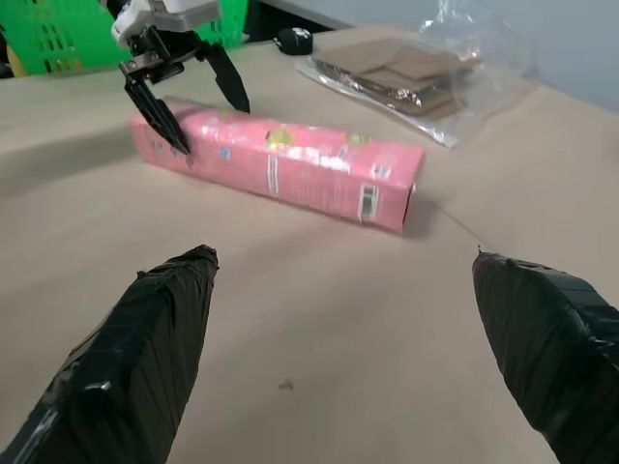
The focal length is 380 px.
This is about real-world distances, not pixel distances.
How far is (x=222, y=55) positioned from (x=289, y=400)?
0.990 feet

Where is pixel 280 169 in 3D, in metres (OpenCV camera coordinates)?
(-0.020, -0.052, 0.323)

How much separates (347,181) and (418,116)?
0.21m

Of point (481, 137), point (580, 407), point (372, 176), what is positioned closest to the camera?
point (580, 407)

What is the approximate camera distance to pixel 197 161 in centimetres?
35.7

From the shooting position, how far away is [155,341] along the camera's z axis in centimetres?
6.2

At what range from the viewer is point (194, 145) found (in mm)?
346

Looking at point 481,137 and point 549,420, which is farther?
point 481,137

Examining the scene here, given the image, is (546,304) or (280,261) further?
(280,261)

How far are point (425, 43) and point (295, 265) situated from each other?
0.47m

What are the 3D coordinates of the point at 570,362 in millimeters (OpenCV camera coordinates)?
(44, 22, 62)

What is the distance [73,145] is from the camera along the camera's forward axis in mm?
407

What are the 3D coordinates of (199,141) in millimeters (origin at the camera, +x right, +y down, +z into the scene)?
(-93, -80, 340)

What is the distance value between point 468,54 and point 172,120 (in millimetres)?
438

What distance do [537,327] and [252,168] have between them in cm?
28.8

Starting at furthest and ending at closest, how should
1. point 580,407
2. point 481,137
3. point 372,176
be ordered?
point 481,137, point 372,176, point 580,407

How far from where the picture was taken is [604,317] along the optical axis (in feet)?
0.20

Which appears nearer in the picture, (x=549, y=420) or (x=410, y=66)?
(x=549, y=420)

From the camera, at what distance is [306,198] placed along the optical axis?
1.088 feet

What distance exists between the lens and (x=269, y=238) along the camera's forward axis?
0.31 m

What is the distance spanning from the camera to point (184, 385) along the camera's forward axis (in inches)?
2.99

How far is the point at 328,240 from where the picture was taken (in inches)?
12.30
